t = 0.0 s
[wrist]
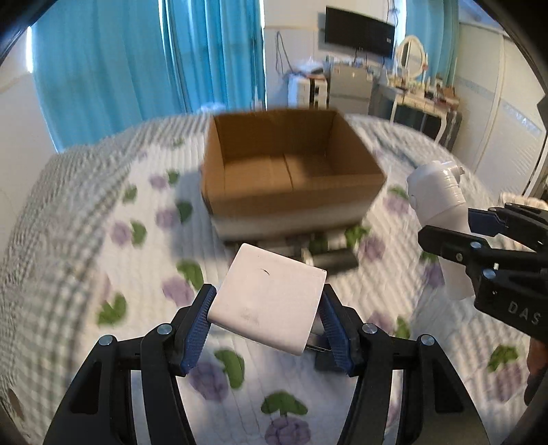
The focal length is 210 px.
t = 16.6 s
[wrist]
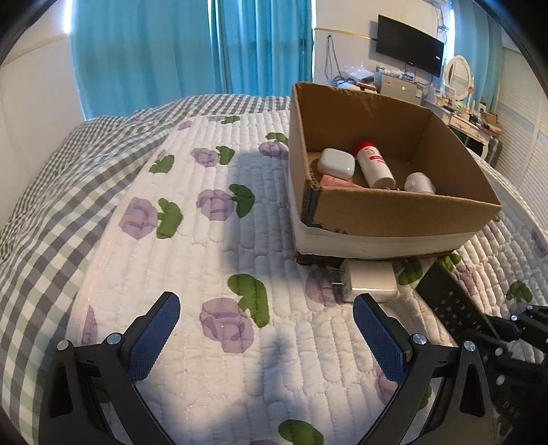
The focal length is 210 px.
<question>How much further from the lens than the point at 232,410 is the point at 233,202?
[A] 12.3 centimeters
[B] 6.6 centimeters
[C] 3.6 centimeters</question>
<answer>[A]</answer>
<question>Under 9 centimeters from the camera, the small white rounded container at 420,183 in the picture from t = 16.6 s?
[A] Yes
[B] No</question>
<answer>[B]</answer>
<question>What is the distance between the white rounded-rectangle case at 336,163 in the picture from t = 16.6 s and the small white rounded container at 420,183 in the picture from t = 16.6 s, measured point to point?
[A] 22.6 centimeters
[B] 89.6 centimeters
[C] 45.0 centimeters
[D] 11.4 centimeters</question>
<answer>[D]</answer>
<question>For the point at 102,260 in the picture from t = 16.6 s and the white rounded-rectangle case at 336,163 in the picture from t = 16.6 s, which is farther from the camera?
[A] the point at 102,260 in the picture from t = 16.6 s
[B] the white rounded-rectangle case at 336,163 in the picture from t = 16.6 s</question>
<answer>[B]</answer>
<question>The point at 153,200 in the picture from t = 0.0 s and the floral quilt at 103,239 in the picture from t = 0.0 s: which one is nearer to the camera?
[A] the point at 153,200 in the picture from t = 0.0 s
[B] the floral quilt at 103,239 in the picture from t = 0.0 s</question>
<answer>[B]</answer>
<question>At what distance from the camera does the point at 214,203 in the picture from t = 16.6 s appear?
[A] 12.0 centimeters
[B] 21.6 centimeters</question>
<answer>[B]</answer>
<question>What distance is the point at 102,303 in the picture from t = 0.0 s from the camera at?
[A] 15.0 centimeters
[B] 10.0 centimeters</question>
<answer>[A]</answer>
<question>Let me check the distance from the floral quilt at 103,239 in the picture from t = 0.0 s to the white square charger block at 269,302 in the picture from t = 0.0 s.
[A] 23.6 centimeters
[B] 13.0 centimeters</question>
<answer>[A]</answer>
